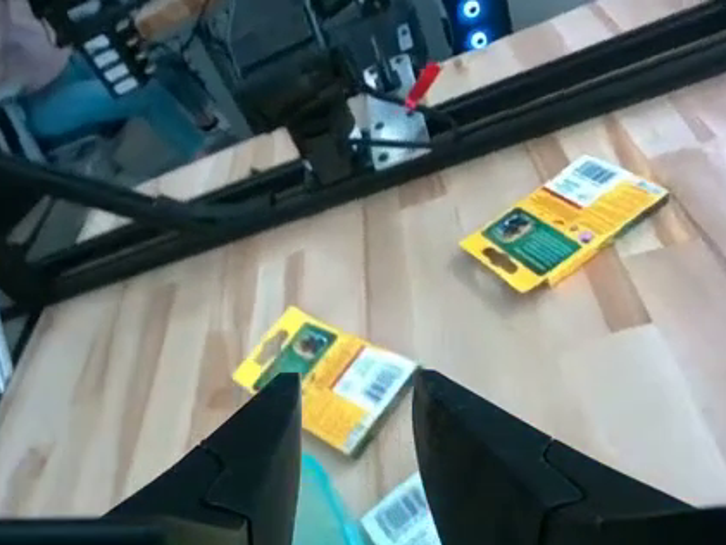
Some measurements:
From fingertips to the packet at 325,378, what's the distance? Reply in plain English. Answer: The gap from the gripper tips to the packet at 325,378 is around 261 mm.
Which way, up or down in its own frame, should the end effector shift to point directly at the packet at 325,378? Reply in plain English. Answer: In the gripper frame, pointing straight at the packet at 325,378 requires the gripper to move down.
